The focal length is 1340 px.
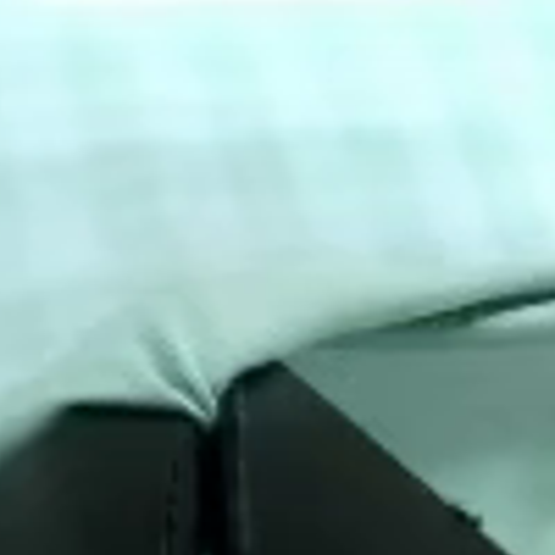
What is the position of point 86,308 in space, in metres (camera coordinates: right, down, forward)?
(-0.091, 0.015, 0.634)

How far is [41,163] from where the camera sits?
65.4 cm

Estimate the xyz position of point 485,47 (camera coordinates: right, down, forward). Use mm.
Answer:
(123, -136, 782)

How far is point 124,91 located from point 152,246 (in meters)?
0.09

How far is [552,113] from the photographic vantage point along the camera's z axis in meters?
0.78

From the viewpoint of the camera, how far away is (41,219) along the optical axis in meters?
0.64

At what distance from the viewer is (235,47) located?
0.72m

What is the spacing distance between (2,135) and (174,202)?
9.2 centimetres

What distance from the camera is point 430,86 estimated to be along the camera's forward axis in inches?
29.83

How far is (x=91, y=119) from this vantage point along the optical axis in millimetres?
673

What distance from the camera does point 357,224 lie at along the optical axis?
2.315ft

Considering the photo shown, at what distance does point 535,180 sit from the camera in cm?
76.1

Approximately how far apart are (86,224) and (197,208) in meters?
0.06

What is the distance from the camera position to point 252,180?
27.29 inches

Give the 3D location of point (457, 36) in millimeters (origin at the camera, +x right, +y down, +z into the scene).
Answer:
(106, -142, 778)
